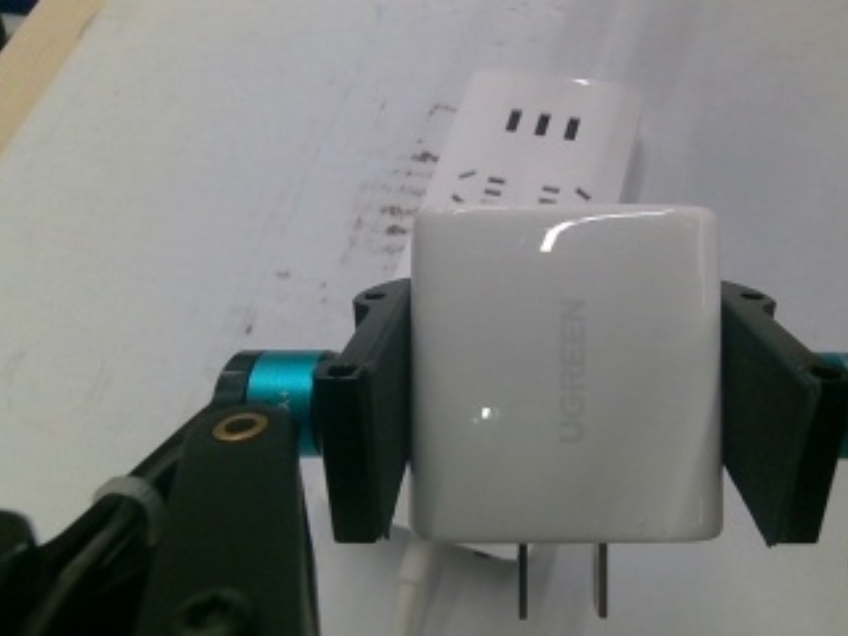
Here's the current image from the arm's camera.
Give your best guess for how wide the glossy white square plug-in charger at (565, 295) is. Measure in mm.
To fit around the glossy white square plug-in charger at (565, 295), the fingers should spread 41 millimeters.
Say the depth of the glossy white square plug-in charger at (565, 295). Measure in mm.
The camera is separated from the glossy white square plug-in charger at (565, 295) by 77 millimeters.
